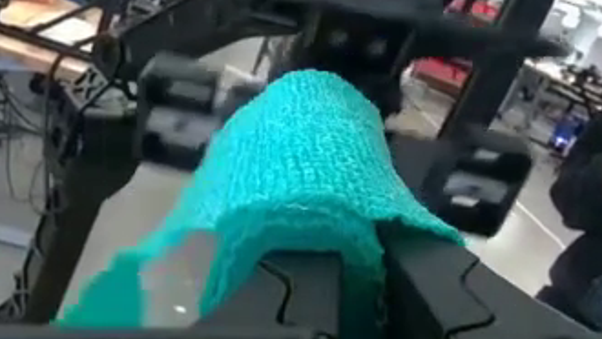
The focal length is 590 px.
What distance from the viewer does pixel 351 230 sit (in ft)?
0.264

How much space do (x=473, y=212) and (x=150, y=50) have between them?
0.304 meters

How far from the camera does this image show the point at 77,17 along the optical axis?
230.7cm

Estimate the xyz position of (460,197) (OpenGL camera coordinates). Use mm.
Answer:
(72, -12, -271)

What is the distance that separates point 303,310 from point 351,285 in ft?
0.057

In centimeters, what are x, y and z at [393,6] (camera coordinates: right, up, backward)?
(4.0, 7.2, -25.4)

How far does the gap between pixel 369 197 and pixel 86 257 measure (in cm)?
52.9

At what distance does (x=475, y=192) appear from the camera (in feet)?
0.889

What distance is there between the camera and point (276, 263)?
7.5cm

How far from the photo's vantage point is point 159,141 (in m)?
0.276

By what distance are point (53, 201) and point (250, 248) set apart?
500mm

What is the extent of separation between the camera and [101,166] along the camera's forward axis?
510mm

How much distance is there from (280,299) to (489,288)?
0.078 ft

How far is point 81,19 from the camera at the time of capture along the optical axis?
230.6 centimetres

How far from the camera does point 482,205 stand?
0.905ft

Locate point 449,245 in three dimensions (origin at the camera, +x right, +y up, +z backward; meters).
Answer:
(0.020, -0.010, -0.082)

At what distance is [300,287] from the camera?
2.71 inches
